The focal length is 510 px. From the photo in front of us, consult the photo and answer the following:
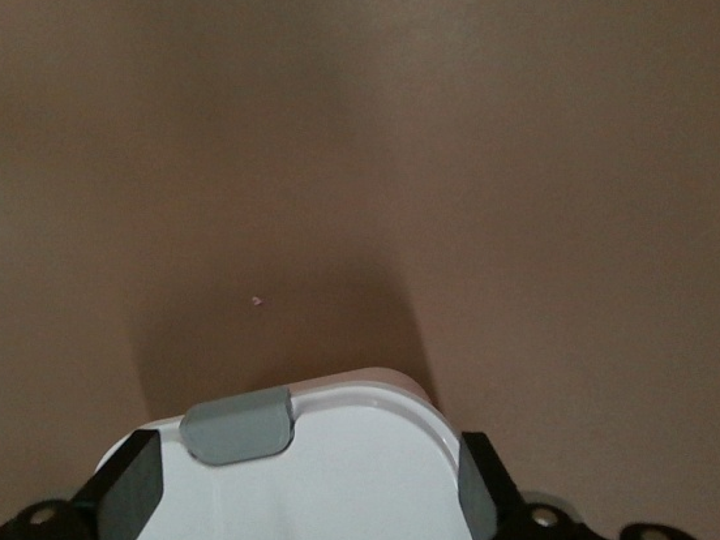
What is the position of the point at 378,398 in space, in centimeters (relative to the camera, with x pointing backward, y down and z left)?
(-27.2, 6.9, -1.0)

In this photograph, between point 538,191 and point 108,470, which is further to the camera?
point 538,191

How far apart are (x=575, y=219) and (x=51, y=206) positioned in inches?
18.05

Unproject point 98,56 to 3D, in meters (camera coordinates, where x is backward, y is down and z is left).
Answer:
(-0.440, -0.191, 0.235)

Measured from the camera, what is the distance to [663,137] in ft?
1.26

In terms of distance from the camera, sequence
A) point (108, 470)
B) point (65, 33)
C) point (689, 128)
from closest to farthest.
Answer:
point (108, 470) < point (689, 128) < point (65, 33)

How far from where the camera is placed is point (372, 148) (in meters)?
0.41

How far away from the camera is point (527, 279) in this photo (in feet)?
1.33

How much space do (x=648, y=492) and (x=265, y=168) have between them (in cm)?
40.4

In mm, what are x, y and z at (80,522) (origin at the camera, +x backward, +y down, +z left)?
(-101, 52, 58)

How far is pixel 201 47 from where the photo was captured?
427mm

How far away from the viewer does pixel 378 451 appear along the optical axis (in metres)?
0.27

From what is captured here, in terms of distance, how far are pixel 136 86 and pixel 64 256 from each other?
0.556 ft

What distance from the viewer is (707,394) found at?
0.39 m

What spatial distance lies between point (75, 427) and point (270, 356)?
0.21 metres

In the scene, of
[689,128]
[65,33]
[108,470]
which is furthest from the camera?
[65,33]

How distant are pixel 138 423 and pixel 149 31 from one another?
352 millimetres

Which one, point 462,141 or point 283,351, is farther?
point 283,351

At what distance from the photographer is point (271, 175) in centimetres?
42.7

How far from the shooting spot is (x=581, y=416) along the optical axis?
0.41 m

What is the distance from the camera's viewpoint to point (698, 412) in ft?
1.29

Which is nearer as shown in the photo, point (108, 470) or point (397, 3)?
point (108, 470)

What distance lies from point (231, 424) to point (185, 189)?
0.786ft
